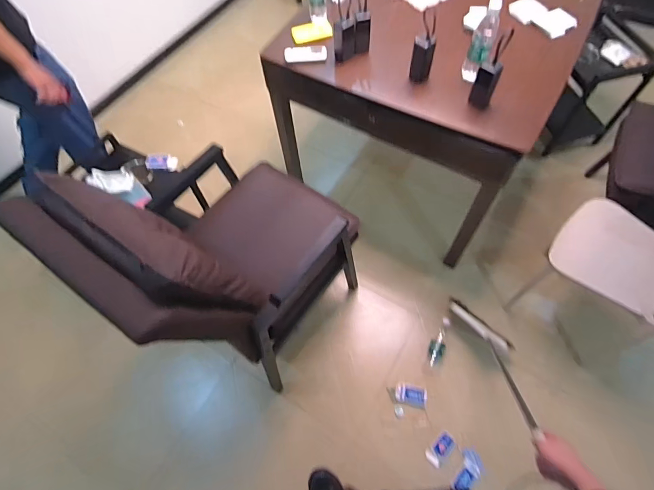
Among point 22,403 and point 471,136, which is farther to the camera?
point 22,403

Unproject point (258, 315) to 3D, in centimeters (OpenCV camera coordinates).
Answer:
(-18.2, 18.6, 98.2)

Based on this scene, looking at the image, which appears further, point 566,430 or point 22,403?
point 22,403

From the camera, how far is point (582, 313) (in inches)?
70.17

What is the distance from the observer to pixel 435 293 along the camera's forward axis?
67.74 inches

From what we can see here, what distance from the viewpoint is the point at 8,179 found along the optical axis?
6.767 feet

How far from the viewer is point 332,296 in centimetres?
172.7

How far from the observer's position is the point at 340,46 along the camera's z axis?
124.2cm

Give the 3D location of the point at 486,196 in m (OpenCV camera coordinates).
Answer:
(0.570, -0.172, 1.327)

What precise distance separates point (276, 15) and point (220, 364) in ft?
7.44

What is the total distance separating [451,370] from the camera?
1.58 meters

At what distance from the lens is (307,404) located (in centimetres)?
152.9

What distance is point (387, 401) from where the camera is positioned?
1.56 metres

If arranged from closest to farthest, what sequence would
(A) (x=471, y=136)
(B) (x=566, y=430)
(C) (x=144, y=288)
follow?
(C) (x=144, y=288) → (A) (x=471, y=136) → (B) (x=566, y=430)

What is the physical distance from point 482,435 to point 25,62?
6.916ft

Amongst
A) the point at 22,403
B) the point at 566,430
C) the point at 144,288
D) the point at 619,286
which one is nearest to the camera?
the point at 144,288

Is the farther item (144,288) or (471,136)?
(471,136)

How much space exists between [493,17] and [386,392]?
139.1cm

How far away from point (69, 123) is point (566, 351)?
232.4 cm

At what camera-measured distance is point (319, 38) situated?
4.332 feet

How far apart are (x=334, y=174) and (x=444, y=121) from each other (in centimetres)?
92.3

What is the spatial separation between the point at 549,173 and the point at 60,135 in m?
2.60

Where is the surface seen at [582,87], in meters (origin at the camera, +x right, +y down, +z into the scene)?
(1.255, -0.772, 1.826)
